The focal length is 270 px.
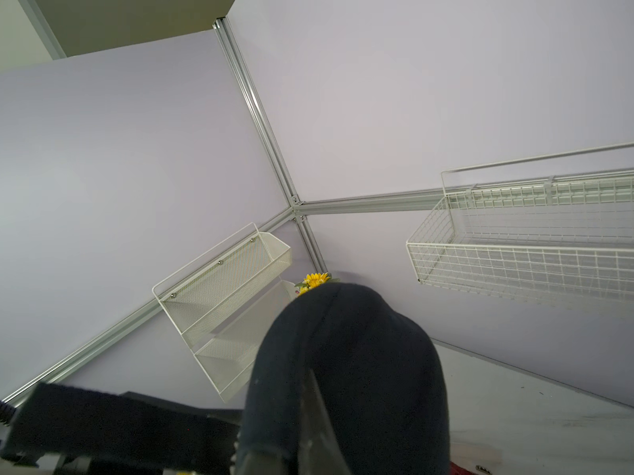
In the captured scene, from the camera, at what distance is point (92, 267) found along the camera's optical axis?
0.547m

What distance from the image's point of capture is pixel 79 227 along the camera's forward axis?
528mm

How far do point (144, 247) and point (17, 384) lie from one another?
334 millimetres

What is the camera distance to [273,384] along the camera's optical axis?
0.241 ft

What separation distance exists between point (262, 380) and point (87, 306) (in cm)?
68.9

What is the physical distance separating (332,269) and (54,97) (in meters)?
0.846

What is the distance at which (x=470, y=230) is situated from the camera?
21.29 inches

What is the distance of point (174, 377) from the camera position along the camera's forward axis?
664mm

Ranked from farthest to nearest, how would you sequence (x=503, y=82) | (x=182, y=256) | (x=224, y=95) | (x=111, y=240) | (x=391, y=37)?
(x=224, y=95) → (x=182, y=256) → (x=111, y=240) → (x=391, y=37) → (x=503, y=82)

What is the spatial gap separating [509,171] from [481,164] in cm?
4.0

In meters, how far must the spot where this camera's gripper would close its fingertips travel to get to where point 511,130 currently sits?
0.484

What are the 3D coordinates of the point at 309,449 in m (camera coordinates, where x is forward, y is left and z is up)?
(0.062, 0.002, -0.045)

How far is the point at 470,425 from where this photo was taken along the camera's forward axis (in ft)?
1.830

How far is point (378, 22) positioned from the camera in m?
0.464

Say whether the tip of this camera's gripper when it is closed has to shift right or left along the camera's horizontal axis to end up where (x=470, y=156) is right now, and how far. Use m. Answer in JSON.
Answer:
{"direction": "right", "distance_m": 0.267}

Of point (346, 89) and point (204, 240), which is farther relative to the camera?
point (204, 240)

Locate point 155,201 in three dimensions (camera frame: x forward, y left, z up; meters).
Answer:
(0.624, 0.405, 0.085)

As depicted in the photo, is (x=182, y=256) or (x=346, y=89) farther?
(x=182, y=256)

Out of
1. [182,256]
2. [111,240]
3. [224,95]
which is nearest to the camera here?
[111,240]

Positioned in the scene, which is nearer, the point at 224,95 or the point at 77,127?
the point at 77,127

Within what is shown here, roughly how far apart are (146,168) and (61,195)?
0.174 meters

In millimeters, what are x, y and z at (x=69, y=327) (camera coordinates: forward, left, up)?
(524, 534, -182)

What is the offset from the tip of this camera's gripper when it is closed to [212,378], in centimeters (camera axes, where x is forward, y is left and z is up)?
(55.1, 25.3, -27.9)

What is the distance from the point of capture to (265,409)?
69 mm

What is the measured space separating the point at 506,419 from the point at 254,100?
0.910 meters

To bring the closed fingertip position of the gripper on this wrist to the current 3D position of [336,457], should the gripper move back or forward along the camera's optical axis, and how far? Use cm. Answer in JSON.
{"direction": "back", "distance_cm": 3.5}

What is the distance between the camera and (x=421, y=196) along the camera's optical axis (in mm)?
557
